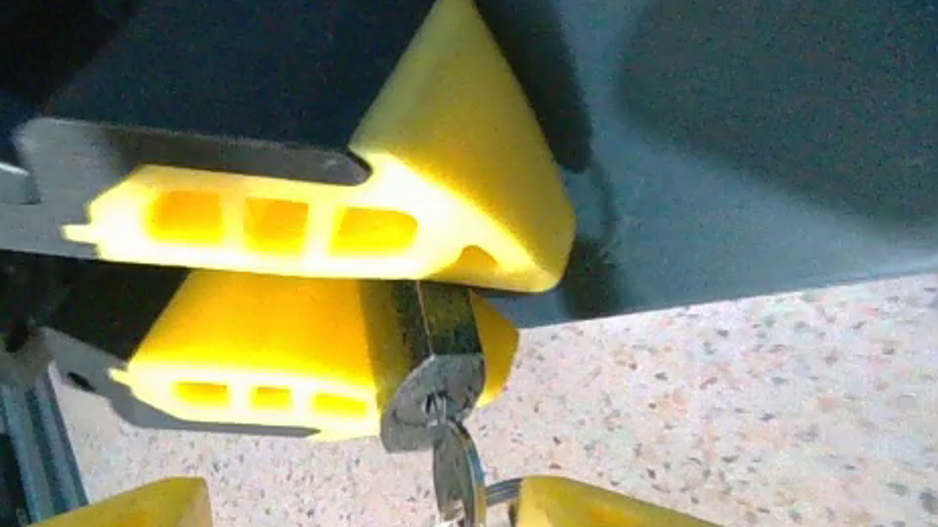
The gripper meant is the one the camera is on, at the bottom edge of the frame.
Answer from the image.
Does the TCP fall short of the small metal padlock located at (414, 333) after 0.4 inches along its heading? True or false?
True.
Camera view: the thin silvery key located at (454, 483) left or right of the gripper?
It's right for the thin silvery key located at (454, 483).
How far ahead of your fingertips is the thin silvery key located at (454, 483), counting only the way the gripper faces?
Close to 1.3 centimeters.
